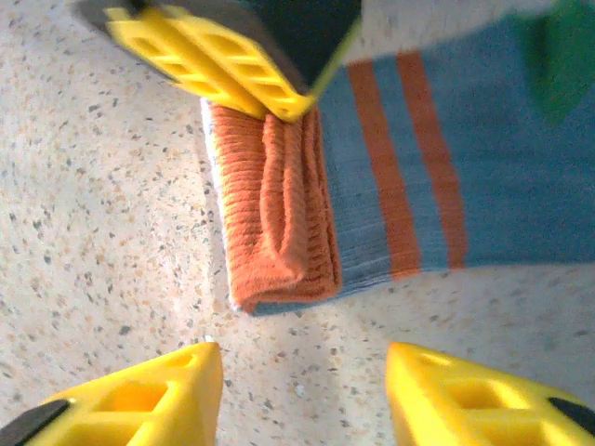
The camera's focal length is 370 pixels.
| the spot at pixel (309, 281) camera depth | 12.2 cm |
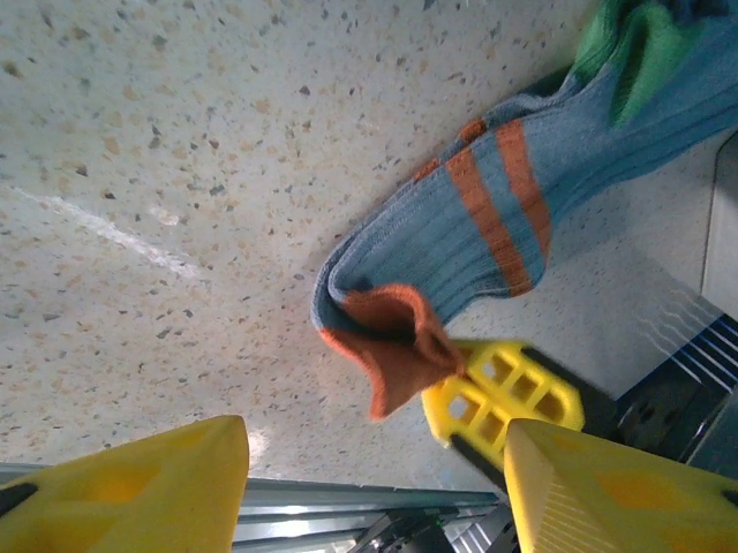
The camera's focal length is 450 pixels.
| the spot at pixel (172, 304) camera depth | 13.8 cm |
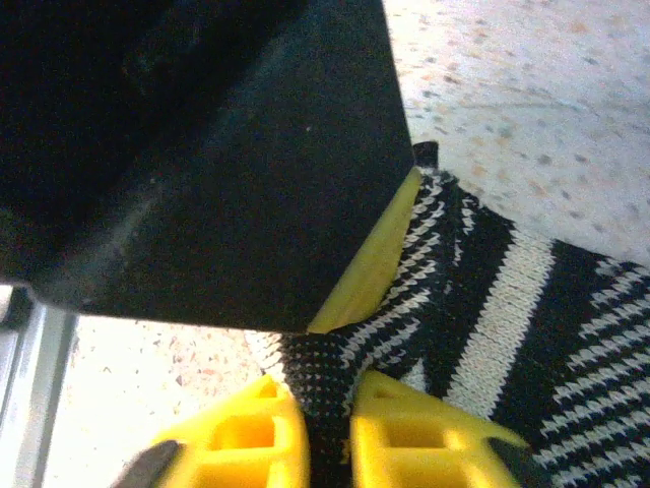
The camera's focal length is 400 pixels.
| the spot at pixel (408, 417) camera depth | 7.1 cm |
